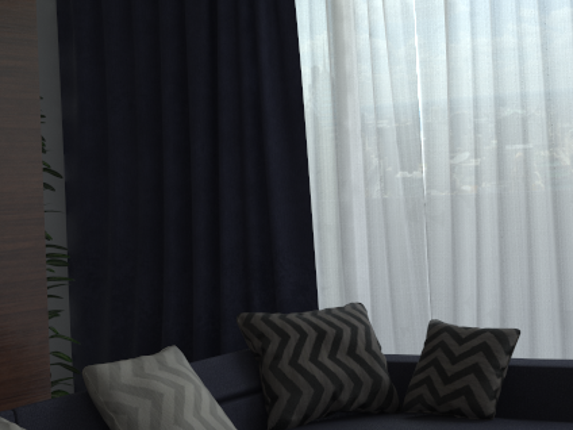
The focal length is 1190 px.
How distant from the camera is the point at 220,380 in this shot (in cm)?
461

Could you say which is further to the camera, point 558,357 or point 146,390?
point 558,357

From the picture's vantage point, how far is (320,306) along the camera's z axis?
591cm

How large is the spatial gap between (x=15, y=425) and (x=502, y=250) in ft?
8.46

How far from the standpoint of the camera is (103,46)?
6584 millimetres

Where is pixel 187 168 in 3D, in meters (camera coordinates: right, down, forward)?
(-0.51, -0.25, 6.30)

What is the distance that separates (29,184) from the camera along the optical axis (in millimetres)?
5117

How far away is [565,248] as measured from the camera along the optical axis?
5142 mm

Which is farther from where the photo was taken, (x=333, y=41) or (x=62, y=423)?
(x=333, y=41)

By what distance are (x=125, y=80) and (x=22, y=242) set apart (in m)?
1.64

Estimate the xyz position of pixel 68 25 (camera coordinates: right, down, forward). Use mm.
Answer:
(-1209, -1059, 6697)

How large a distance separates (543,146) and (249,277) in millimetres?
1667

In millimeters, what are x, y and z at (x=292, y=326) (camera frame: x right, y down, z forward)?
(28, 438, 4789)

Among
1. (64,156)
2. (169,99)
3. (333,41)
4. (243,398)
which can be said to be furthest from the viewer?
(64,156)

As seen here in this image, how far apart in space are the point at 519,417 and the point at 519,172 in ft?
3.88

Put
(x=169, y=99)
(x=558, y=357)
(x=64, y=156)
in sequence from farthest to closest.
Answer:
(x=64, y=156) > (x=169, y=99) > (x=558, y=357)

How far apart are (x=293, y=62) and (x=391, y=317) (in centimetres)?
132

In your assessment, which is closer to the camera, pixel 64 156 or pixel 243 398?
pixel 243 398

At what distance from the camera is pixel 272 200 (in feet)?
19.4

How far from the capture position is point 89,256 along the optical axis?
6.65 m

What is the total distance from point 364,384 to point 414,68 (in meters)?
1.59

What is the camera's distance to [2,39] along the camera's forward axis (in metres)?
5.00

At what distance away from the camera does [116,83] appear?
6468 mm
